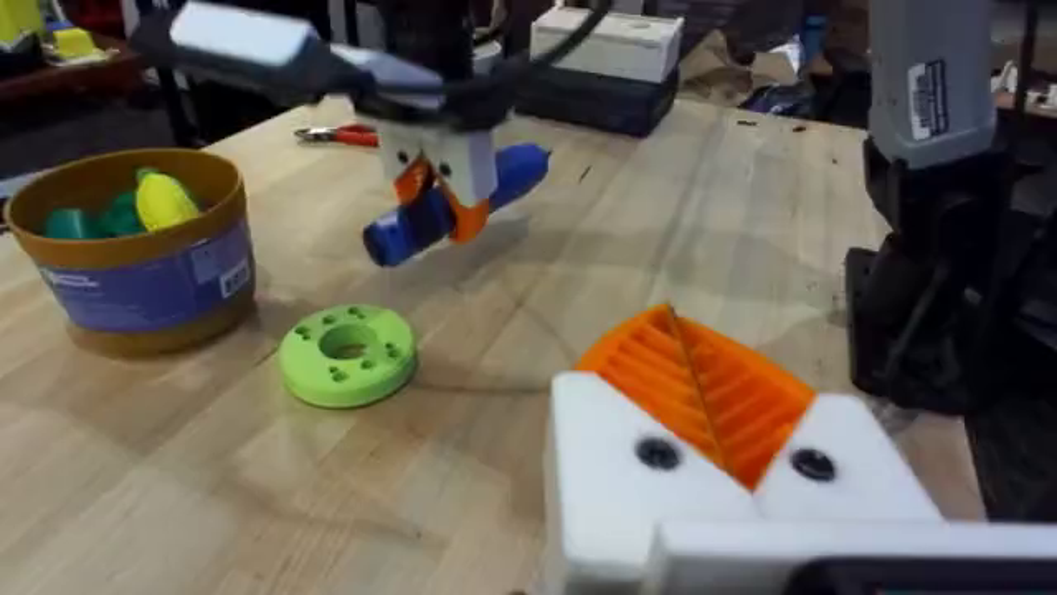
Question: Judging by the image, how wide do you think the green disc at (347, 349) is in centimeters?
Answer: approx. 8.4 cm

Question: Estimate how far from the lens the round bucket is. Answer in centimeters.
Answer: approx. 37.4 cm

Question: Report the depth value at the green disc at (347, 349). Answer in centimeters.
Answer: approx. 42.0 cm

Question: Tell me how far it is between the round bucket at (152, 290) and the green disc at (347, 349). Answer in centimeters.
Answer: approx. 12.4 cm

